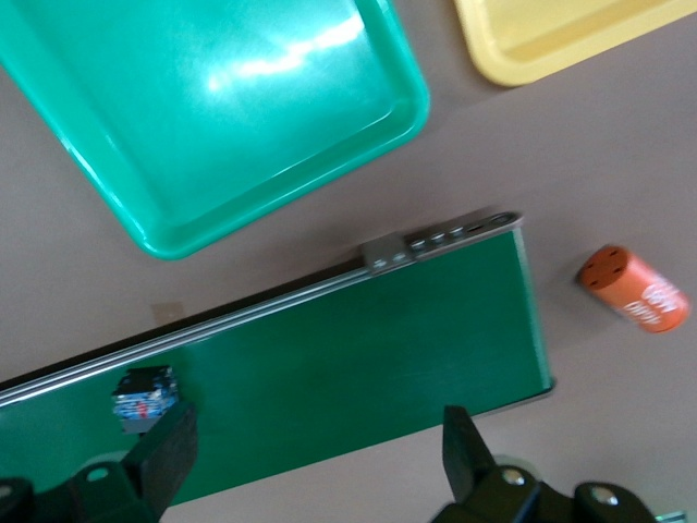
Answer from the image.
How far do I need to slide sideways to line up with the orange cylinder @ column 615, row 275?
Right by 23.5 cm
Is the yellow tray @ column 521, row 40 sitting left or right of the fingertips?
Right
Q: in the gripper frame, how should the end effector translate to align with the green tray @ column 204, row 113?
Left by 10.1 cm, up by 15.5 cm
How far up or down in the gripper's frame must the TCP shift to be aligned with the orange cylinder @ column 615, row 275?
Up by 2.8 cm
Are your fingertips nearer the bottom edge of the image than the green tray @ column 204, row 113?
Yes
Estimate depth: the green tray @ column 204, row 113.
Around 32.2 cm
